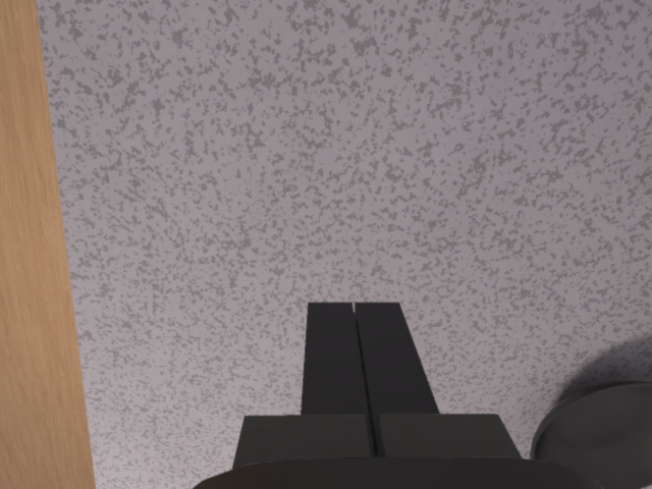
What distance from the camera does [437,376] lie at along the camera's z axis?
9.96 inches

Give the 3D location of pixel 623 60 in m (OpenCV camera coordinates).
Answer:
(0.141, -0.087, 0.166)

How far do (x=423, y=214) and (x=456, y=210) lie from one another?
1.9cm

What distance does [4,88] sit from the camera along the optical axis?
0.980 meters

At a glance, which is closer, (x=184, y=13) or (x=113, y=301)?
(x=184, y=13)

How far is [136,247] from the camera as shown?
0.217 metres

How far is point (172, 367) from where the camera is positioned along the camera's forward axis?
25.8 cm

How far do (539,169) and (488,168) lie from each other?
0.027m

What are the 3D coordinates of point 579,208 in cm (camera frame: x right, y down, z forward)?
(14.2, -2.0, 19.7)

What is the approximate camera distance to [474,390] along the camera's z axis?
0.845ft

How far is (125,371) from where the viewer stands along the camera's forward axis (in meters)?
0.261

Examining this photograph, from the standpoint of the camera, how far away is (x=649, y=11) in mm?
158

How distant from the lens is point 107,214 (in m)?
0.208

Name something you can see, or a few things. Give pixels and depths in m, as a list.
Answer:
- bowl (601, 434): 0.267 m

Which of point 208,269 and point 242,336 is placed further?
point 242,336

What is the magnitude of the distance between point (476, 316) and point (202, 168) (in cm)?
19.2

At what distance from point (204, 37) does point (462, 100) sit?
129 millimetres

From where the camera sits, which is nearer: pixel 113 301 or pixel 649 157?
pixel 649 157
